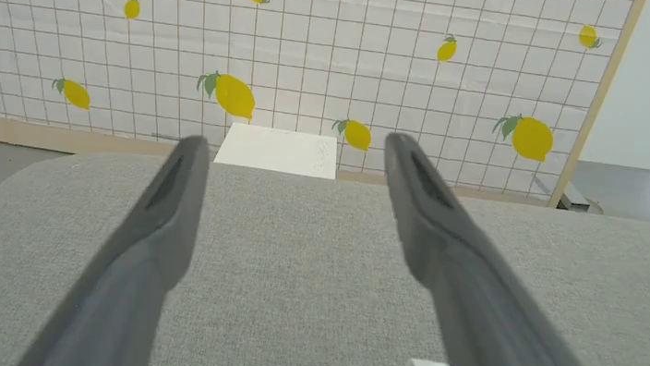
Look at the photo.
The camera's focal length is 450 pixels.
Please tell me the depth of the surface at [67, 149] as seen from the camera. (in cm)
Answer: 99.9 centimetres
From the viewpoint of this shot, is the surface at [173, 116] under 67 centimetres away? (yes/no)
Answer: no
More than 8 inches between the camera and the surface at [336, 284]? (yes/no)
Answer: yes
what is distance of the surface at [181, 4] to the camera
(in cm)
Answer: 79.9 centimetres
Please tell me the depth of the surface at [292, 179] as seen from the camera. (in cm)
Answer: 42.6 centimetres
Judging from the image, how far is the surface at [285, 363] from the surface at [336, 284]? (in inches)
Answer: 2.8 inches
